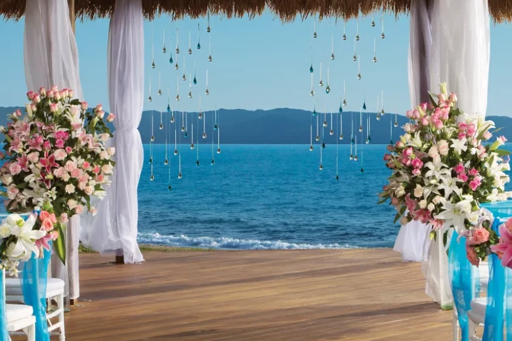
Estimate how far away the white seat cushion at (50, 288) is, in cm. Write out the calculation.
Edge pixels: (3, 288), (65, 288)
True size ≈ 34.3 cm
Size in pixels = 65 - 3 = 62 px
Focal length ≈ 880 px
Distance from the camera = focal length × true size / size in pixels = 880 × 34.3 / 62 = 486.8 cm
